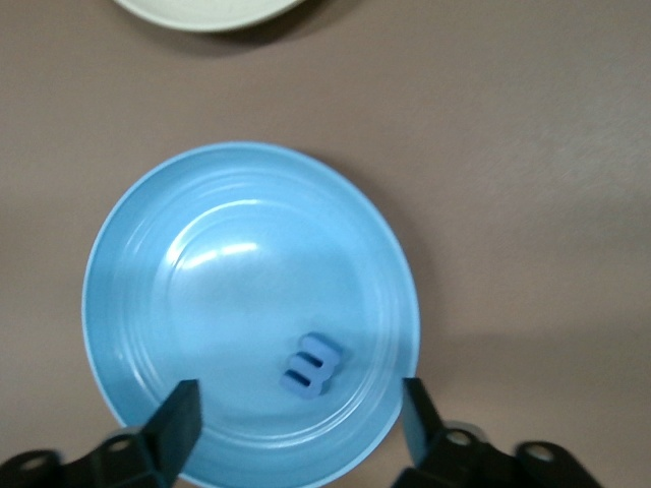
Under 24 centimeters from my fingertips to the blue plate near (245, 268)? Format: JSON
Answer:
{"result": true}
